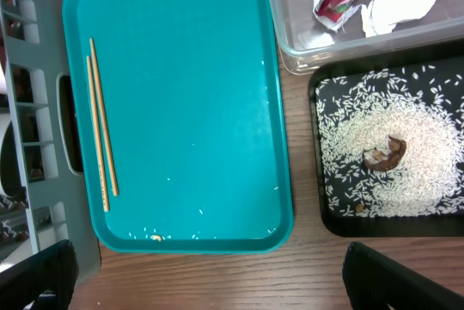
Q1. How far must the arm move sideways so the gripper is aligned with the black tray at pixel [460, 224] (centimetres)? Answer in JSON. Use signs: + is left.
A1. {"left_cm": -26.6}

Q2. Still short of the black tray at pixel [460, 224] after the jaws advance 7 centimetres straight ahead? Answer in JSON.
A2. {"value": true}

